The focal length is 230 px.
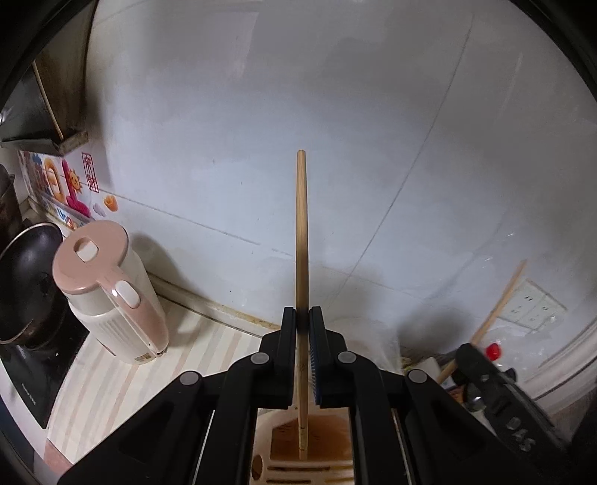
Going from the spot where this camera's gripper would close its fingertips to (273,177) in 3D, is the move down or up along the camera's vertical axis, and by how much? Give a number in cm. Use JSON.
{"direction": "up", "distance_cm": 11.1}

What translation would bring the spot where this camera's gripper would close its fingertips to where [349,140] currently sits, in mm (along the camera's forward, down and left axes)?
(50, -133, -43)

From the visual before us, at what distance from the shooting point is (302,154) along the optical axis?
0.453ft

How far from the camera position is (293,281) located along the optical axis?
12.72 inches

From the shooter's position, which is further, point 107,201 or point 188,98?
point 107,201

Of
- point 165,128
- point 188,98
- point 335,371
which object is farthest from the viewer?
point 165,128

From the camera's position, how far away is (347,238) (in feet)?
0.830

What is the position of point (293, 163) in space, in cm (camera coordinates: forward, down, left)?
(20.7, -8.6, 0.7)

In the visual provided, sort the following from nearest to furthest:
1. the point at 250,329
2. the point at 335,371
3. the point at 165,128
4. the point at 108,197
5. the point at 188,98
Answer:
1. the point at 335,371
2. the point at 188,98
3. the point at 165,128
4. the point at 108,197
5. the point at 250,329

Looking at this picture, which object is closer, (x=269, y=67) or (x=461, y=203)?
(x=269, y=67)

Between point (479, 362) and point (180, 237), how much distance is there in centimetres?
38.6

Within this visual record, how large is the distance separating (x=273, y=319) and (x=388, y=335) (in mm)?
206

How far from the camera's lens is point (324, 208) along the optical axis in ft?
0.767

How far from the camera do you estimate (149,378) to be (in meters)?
0.309

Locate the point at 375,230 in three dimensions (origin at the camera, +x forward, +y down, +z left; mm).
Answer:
(237, -25, -80)

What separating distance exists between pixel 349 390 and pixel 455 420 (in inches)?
1.52

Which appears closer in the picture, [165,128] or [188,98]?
[188,98]

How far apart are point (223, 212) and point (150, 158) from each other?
0.414ft

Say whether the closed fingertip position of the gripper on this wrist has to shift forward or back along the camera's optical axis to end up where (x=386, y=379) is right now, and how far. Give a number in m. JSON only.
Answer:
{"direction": "back", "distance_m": 0.062}

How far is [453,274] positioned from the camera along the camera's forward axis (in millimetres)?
249

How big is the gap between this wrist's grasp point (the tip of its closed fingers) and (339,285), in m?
0.185

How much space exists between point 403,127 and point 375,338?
11.08 inches

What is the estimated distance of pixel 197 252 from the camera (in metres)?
0.328

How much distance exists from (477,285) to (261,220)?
308 mm

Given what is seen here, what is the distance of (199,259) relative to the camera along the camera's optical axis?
338mm

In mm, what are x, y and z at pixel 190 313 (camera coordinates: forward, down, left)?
(433, 129, 233)

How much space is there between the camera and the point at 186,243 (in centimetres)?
32.1
